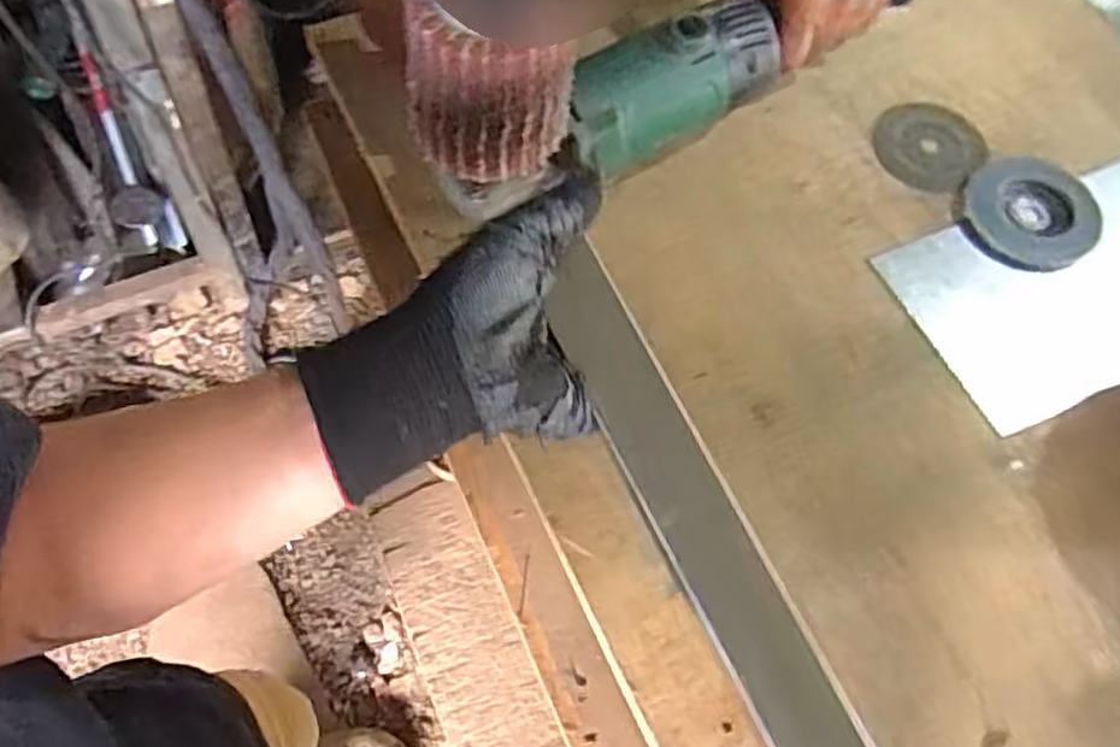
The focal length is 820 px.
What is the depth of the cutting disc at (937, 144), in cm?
65.7
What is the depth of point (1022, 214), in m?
0.610
